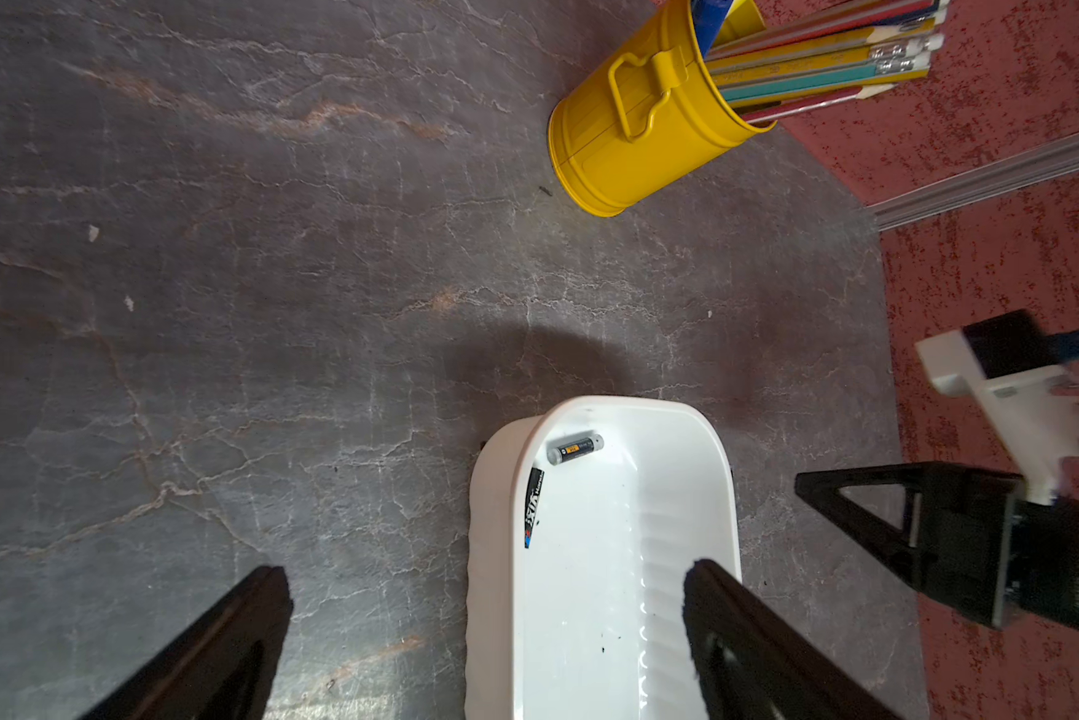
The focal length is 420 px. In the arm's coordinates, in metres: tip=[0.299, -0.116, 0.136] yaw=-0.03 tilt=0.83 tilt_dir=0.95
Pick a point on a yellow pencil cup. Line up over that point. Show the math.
Yellow pencil cup: at (646, 122)
Going straight down, the gripper lands at: (349, 506)
Offset right in the picture ~ 0.135 m
Offset up in the picture ~ 0.195 m
Picture right, in the arm's axes = (cos(yaw), sin(yaw)) = (cos(-0.03), sin(-0.03)) = (1.000, -0.030)
Picture up, in the arm's axes = (-sin(yaw), cos(yaw)) = (0.030, 1.000)
Move = offset right * picture right + offset up * picture up = 0.135 * (1.000, -0.030) + 0.195 * (0.030, 1.000) = (0.141, 0.191) m
New position = tip + move = (0.299, -0.116) + (0.141, 0.191) = (0.440, 0.075) m
Length of the move = sqrt(0.141**2 + 0.191**2) = 0.237 m
Lined up before moving (within 0.02 m)? 0.237 >= 0.02, so no
